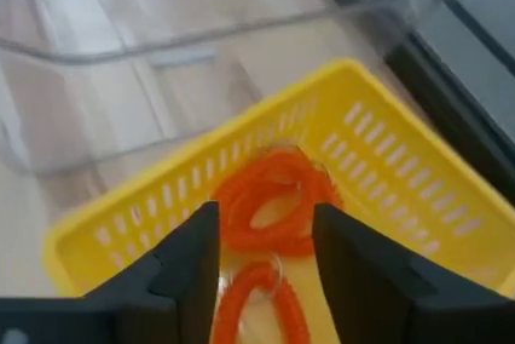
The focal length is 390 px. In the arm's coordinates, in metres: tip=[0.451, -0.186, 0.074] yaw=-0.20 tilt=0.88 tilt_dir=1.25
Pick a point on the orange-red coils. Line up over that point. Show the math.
Orange-red coils: pixel (265, 219)
Where the gripper would land: (225, 275)
Error right in the image ~ 0.019 m
Error up in the image ~ 0.026 m
Image right, in the arm's axes = (cos(yaw), sin(yaw)) = (cos(-0.20), sin(-0.20)) = (0.980, -0.199)
Image up, in the arm's axes = (-sin(yaw), cos(yaw)) = (0.199, 0.980)
Move = error right * image right + error up * image up = 0.019 * (0.980, -0.199) + 0.026 * (0.199, 0.980) = (0.024, 0.022) m
New position = tip + move = (0.451, -0.186) + (0.024, 0.022) = (0.475, -0.164) m
Length of the move = sqrt(0.024**2 + 0.022**2) = 0.033 m
Lined up already (within 0.02 m)? 0.033 >= 0.02, so no
